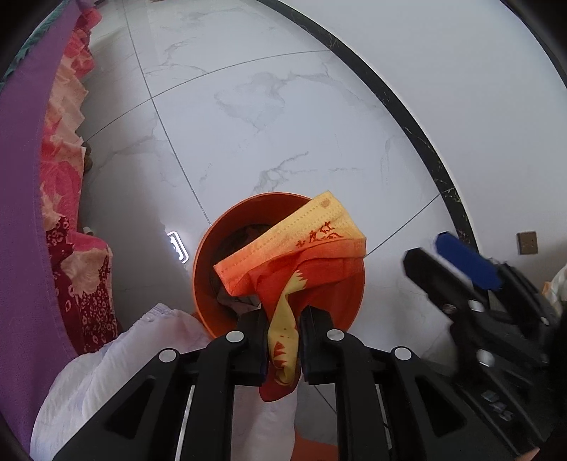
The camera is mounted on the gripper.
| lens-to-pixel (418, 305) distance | 61.9 centimeters |
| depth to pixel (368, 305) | 57.6 centimeters |
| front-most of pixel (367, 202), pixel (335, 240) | pixel (335, 240) |
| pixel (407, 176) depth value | 65.7 centimeters |
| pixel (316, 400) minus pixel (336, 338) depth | 43.7 centimeters |
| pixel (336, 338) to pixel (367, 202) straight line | 59.8 centimeters |
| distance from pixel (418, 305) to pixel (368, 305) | 22.6 centimeters |
